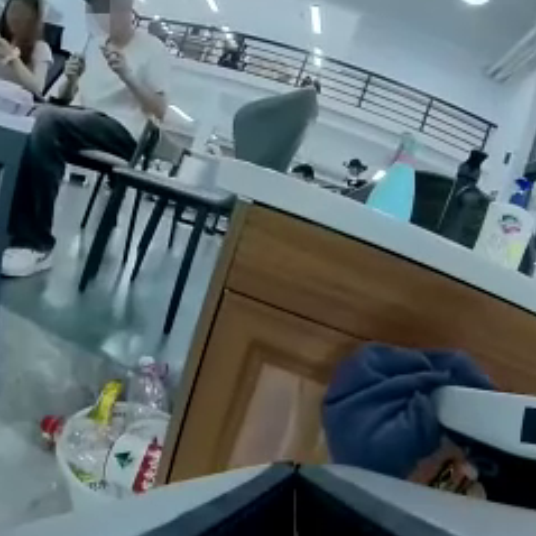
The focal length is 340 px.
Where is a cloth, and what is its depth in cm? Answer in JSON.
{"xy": [377, 411], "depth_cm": 20.4}
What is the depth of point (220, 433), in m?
0.303
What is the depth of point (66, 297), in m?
0.942
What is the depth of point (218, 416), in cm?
29.9
